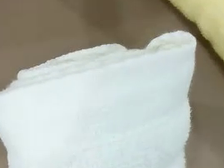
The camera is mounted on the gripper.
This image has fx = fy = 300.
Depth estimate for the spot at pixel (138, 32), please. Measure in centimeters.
20.8
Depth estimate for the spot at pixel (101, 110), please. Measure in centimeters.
8.4
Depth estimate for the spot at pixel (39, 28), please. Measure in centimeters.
20.6
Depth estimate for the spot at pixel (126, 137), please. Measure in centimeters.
8.8
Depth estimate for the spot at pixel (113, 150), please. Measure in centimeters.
8.7
